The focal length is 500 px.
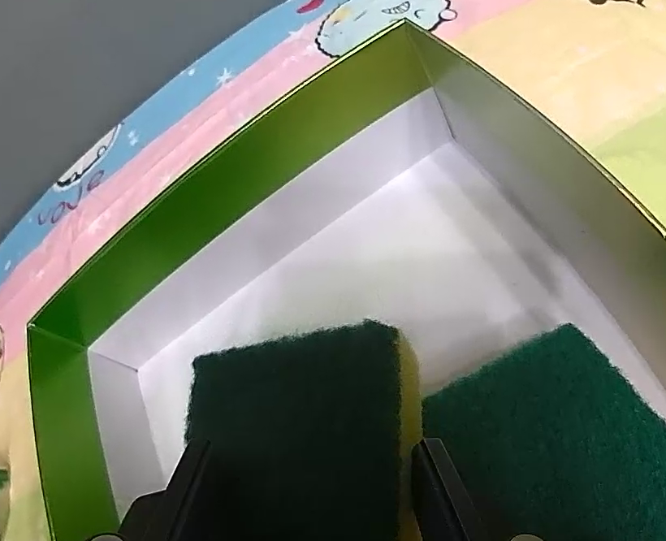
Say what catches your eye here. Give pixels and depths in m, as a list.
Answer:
- green box (237, 166): 0.182 m

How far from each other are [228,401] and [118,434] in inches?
4.16

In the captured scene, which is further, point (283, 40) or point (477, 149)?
point (283, 40)

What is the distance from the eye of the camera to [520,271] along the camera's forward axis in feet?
0.592

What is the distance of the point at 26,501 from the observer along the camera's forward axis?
0.823 ft

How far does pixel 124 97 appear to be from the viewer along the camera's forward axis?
1.439 feet

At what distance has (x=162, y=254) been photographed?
196 millimetres

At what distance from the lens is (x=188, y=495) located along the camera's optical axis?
87mm

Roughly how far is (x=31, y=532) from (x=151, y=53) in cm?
41.1

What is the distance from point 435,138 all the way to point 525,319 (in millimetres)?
90

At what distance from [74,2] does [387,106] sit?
36.3cm

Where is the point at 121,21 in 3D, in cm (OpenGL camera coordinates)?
(-19.0, 23.6, -39.4)

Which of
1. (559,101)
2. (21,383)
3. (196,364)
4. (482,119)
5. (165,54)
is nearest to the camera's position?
(196,364)

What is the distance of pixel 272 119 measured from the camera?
175mm

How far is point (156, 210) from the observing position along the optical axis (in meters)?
0.180

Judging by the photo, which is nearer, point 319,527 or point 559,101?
point 319,527

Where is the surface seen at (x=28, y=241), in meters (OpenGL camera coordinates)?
(-0.298, 0.035, -0.428)

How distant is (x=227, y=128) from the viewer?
0.330m
